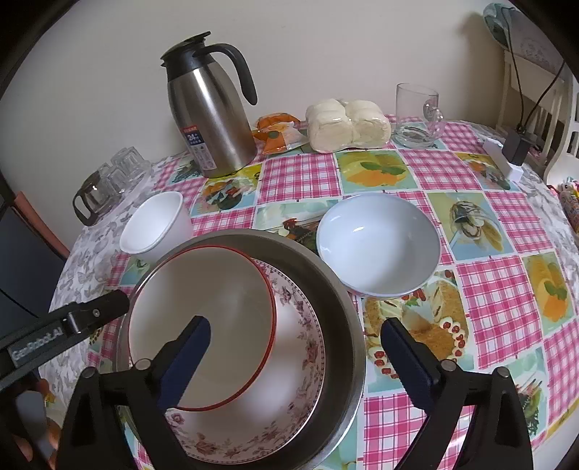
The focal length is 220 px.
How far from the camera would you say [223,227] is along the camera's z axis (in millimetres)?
308

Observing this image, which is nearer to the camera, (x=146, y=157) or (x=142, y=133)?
(x=142, y=133)

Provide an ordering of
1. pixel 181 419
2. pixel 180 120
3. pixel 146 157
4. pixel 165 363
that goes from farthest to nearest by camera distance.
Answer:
pixel 146 157
pixel 180 120
pixel 181 419
pixel 165 363

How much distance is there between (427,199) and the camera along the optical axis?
0.264m

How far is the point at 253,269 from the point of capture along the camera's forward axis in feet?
0.465

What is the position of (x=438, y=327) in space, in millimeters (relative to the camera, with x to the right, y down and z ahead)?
(142, 71, 176)

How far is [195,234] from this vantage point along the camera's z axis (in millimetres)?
314

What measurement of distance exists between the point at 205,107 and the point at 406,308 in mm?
397

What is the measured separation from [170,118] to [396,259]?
0.625 meters

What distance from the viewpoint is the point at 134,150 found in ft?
1.467

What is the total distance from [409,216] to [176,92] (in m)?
0.389

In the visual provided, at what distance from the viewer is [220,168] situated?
0.374 meters

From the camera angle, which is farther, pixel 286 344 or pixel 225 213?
pixel 225 213

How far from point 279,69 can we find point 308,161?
0.894 ft

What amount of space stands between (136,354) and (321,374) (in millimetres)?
130

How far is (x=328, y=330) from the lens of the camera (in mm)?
149

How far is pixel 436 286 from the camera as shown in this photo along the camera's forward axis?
199mm

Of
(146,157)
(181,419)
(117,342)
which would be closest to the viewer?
(181,419)

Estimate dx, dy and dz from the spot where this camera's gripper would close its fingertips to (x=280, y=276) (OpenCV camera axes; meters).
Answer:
(-0.011, -0.019, 0.048)

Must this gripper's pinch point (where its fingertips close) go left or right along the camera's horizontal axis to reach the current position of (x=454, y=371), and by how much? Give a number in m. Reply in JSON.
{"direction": "right", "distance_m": 0.057}

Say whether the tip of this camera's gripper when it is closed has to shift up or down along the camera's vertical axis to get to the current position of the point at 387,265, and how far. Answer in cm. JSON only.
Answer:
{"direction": "up", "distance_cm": 2.5}

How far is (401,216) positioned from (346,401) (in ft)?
0.593

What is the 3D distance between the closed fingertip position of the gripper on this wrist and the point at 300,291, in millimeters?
38

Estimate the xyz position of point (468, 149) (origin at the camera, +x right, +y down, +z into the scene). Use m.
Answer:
(0.368, -0.222, 0.319)

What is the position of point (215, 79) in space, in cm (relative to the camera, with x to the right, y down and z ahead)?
(-12.6, -28.6, 26.2)

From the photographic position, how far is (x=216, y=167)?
0.371m

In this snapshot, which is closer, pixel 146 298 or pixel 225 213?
pixel 146 298
